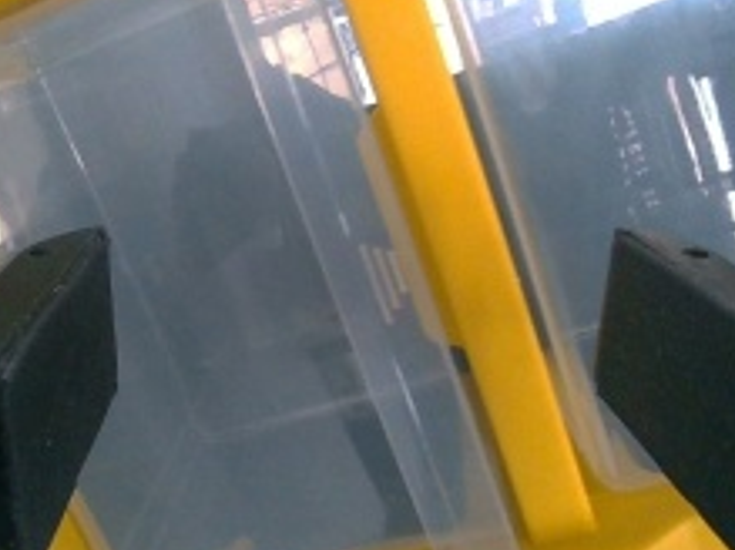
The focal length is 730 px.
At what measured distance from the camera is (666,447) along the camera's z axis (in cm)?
9.1

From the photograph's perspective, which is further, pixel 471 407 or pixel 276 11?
pixel 471 407

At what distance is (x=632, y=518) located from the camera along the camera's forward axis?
0.132 metres

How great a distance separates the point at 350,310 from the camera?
11.5 cm

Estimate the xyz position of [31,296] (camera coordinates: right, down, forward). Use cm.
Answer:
(-3.7, 0.2, 7.7)

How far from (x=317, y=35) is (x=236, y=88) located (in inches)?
0.61

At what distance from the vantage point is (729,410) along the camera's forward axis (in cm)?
8.1

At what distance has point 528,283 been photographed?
0.408 ft

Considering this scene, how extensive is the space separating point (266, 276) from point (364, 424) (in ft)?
0.103

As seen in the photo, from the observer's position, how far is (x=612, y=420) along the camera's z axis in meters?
0.132

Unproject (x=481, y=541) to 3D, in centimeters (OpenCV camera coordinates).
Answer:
(1.9, 4.4, 12.6)

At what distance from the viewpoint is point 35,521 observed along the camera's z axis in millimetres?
72

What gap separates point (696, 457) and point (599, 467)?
0.051 metres

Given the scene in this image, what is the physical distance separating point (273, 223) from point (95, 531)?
7.3 cm

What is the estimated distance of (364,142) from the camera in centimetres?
11.3

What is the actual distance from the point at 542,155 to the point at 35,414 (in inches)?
3.44

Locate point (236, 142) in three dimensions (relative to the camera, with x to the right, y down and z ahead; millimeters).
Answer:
(-21, -22, 116)

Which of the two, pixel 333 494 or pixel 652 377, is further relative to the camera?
pixel 333 494

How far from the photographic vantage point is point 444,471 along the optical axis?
123mm
